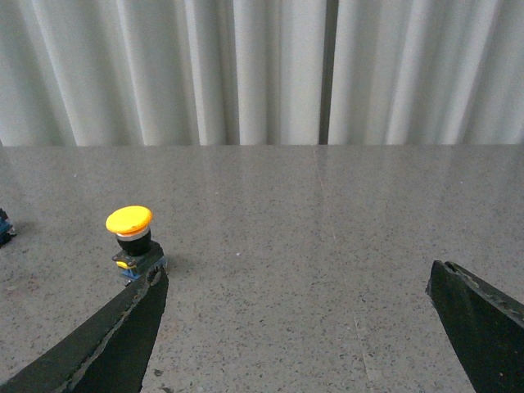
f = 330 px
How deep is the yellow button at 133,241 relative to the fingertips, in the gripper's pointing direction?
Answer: about 15.5 cm
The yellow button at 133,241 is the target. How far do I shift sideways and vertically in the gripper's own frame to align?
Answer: 12.3 cm to the left, 10.7 cm down
